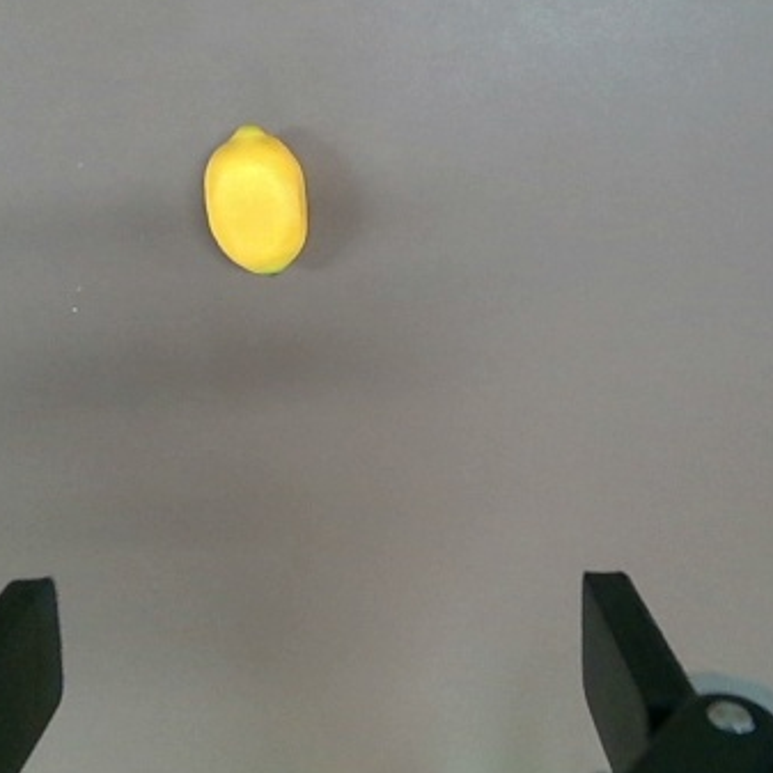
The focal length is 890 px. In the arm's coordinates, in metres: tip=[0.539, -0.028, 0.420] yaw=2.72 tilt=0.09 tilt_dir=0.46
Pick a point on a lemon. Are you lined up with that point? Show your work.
Lemon: at (253, 173)
Where the gripper would land: (394, 238)
Gap right in the image ~ -0.080 m
Gap up in the image ~ 0.047 m
Image right, in the arm's axes = (cos(yaw), sin(yaw)) = (cos(2.72), sin(2.72)) = (-0.912, 0.409)
Image up, in the arm's axes = (-sin(yaw), cos(yaw)) = (-0.409, -0.912)
Move = gap right * image right + gap up * image up = -0.080 * (-0.912, 0.409) + 0.047 * (-0.409, -0.912) = (0.054, -0.076) m
Target = tip + move = (0.539, -0.028) + (0.054, -0.076) = (0.593, -0.104) m
Length of the move = sqrt(0.054**2 + (-0.076)**2) = 0.093 m
Lined up (within 0.02 m)? 0.093 >= 0.02, so no
